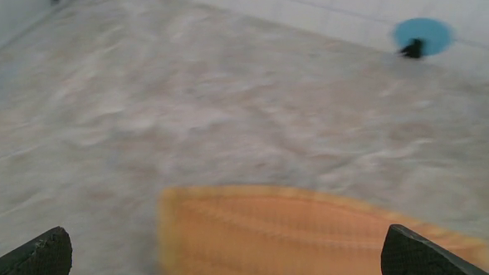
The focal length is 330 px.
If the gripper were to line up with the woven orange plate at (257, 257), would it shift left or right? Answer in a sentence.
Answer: With the gripper as reference, the woven orange plate at (257, 257) sits to the right.
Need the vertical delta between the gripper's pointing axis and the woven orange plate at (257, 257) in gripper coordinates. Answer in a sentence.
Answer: In the end effector frame, the vertical misalignment between the approach axis and the woven orange plate at (257, 257) is 109 millimetres down.
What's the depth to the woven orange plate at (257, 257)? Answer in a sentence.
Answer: The woven orange plate at (257, 257) sits 227 millimetres from the camera.
